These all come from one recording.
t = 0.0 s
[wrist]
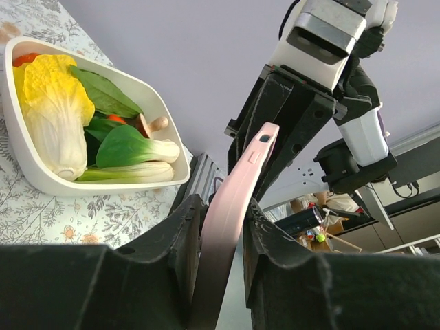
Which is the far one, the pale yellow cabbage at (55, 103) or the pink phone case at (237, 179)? The pale yellow cabbage
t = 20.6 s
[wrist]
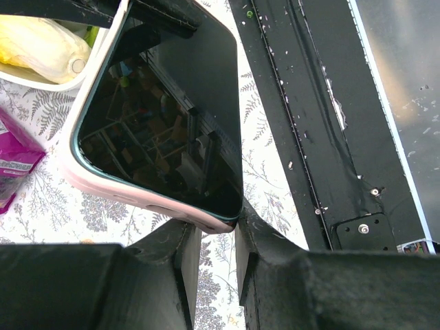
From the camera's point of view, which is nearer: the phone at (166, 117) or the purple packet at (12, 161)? The phone
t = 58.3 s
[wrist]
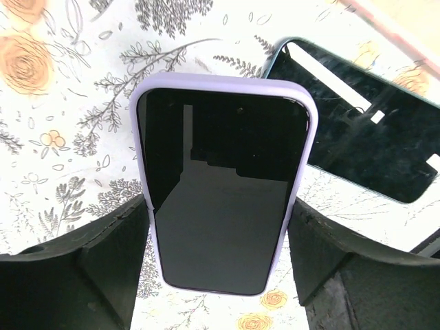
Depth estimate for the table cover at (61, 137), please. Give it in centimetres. Roughly 19.5 cm
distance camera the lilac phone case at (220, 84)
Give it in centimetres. Roughly 9.8 cm
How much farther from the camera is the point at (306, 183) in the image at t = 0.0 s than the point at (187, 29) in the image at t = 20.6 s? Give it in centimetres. 41.1 cm
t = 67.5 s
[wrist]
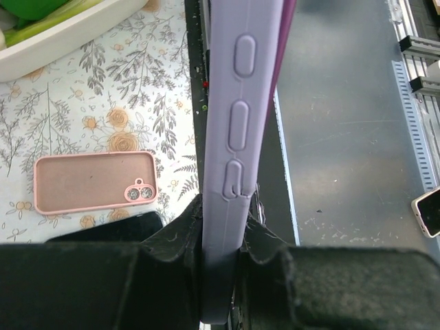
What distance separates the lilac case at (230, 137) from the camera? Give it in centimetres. Roughly 6.0 cm
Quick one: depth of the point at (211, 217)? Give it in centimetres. Roughly 7.5 cm
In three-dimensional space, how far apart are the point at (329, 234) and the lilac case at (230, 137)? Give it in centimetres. Roughly 46.2 cm
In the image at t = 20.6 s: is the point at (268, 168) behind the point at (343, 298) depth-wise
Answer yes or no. Yes
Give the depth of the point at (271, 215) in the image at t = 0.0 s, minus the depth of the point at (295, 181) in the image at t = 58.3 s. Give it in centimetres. 101.8 cm
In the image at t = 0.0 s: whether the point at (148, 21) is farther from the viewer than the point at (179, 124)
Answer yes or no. No
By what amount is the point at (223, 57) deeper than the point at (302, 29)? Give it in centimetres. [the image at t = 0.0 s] Roughly 56.4 cm
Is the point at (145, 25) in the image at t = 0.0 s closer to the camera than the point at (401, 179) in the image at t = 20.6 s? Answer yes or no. No
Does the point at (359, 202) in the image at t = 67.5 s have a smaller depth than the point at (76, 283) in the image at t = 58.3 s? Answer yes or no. No
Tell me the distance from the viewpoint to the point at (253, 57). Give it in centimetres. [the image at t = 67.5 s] Roughly 5.2 cm
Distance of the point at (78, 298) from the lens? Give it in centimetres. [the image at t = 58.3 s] Roughly 7.1 cm
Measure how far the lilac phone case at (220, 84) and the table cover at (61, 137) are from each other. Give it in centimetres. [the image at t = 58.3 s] Roughly 15.2 cm
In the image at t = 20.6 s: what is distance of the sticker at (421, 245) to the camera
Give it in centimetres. Roughly 36.7 cm
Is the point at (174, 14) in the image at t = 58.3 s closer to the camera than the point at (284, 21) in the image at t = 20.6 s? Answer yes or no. Yes
